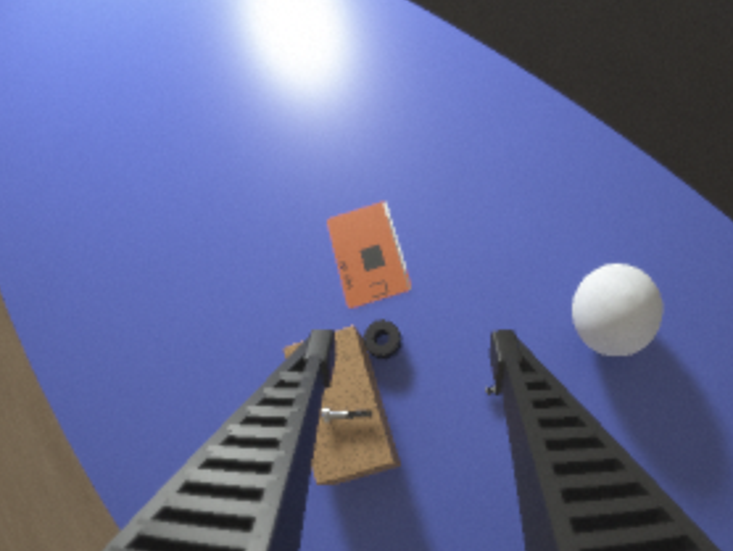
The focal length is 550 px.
Distance from the gear seen at (383, 330) to the ball seen at (618, 309)? A rough figure will do. around 174 millimeters
Distance from the bolt seen at (344, 415) to the card seen at (367, 254)? A rough figure will do. around 147 millimeters
Distance from the spot at (56, 9) to the spot at (623, 201)? A rough figure will do. around 878 millimeters
Distance from the spot at (610, 141) to the spot at (362, 262)? A rough figure will do. around 249 millimeters
